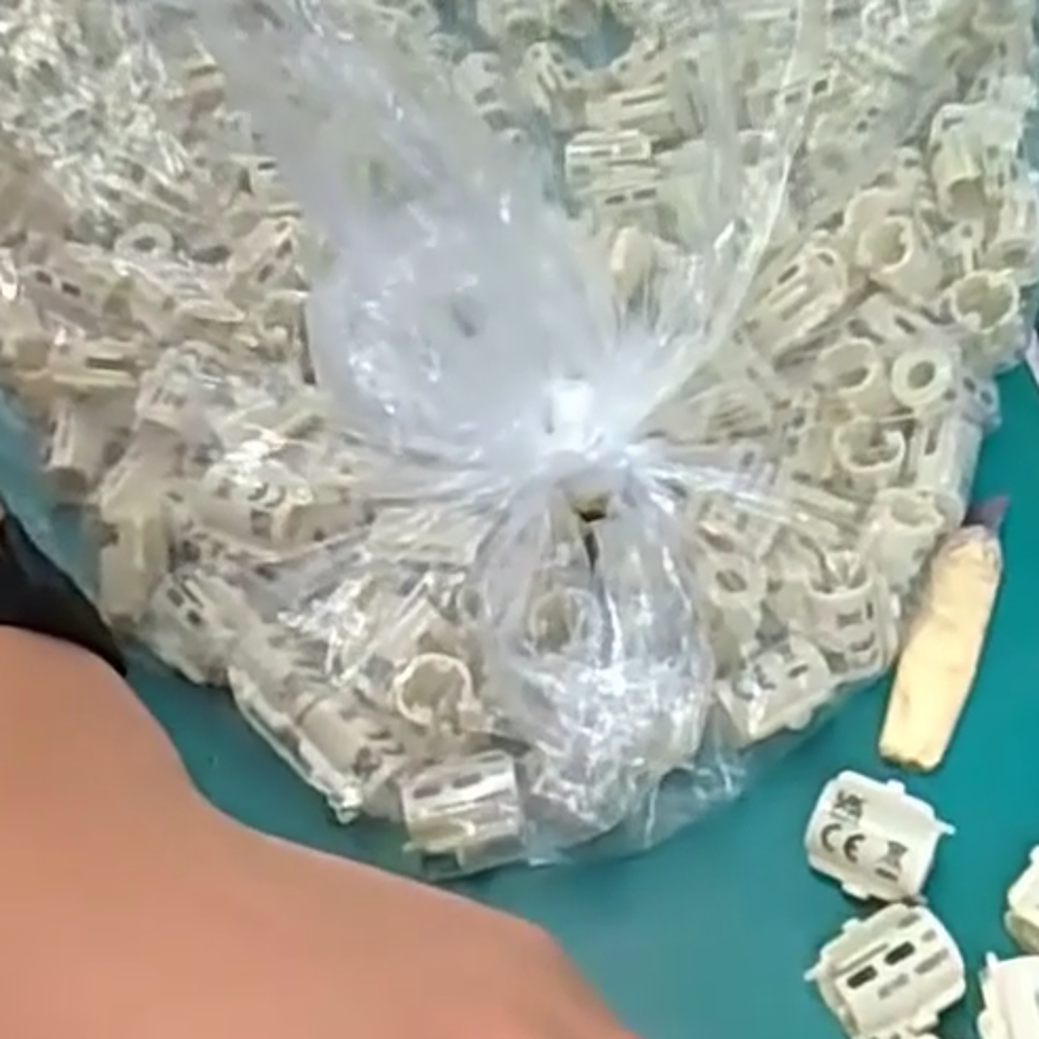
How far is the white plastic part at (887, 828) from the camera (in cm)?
24.4
